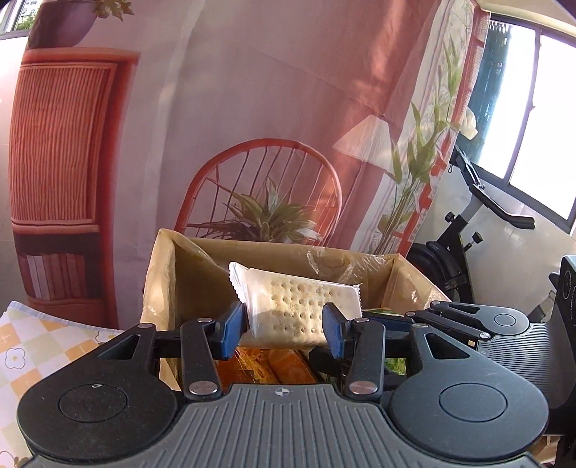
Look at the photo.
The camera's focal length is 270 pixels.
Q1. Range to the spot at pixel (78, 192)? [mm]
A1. about 336mm

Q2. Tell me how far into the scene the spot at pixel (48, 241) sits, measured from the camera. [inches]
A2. about 13.0in

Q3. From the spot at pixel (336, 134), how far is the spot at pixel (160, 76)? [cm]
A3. about 38.2cm

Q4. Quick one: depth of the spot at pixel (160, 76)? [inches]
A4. about 13.0in

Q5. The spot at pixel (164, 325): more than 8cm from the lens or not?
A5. yes

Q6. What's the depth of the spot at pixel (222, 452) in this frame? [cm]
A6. about 3.8cm

